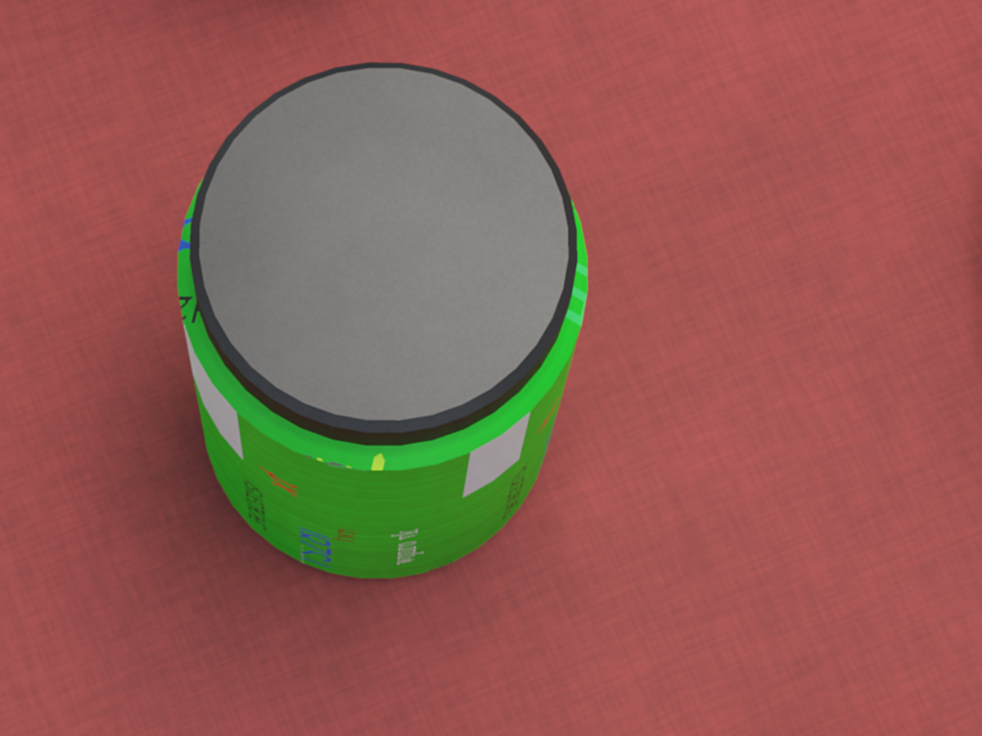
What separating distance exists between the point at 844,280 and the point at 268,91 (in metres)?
0.15

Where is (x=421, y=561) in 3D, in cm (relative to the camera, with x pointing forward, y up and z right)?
(70.6, -4.5, -1.6)

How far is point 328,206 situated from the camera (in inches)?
23.75

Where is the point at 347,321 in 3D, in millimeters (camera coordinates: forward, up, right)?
(597, 9, -28)

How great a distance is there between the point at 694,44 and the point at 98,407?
173 millimetres

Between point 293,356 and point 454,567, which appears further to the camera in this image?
point 454,567

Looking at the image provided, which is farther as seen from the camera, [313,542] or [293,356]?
[313,542]

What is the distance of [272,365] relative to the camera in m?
0.59

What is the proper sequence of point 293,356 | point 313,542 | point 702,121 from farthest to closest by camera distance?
point 702,121 → point 313,542 → point 293,356

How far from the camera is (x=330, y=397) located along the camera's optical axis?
593 mm

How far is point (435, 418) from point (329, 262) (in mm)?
37

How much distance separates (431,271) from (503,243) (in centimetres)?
1.5

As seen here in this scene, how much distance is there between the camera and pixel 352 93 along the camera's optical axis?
2.000ft

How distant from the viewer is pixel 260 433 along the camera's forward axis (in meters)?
0.61

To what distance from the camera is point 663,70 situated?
0.76 meters

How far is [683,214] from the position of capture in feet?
2.47

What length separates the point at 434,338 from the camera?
0.60 m

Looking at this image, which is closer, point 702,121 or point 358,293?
point 358,293

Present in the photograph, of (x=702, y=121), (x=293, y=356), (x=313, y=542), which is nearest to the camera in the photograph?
(x=293, y=356)

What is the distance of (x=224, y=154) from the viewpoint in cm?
60.5

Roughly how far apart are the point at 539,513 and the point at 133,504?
96 millimetres

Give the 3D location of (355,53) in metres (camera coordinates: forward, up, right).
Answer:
(0.759, 0.078, -0.034)

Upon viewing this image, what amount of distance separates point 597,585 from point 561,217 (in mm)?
148
